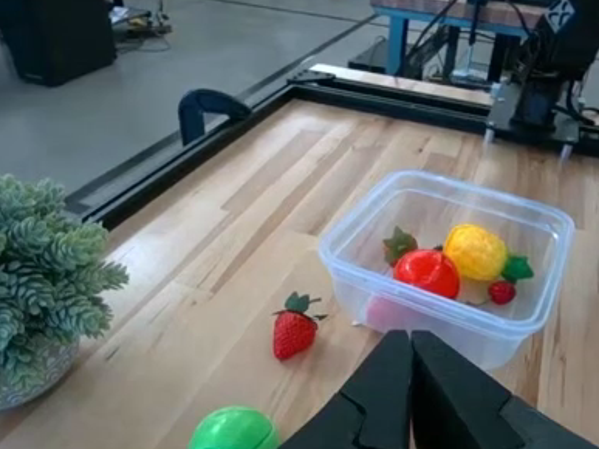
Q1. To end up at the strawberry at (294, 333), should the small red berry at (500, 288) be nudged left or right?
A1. Left.

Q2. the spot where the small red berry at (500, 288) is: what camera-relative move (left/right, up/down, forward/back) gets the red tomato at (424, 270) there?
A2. Right by 6.8cm, then down by 1.6cm, then forward by 3.4cm.

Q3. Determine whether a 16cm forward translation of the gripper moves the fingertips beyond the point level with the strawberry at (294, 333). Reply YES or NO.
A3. NO.

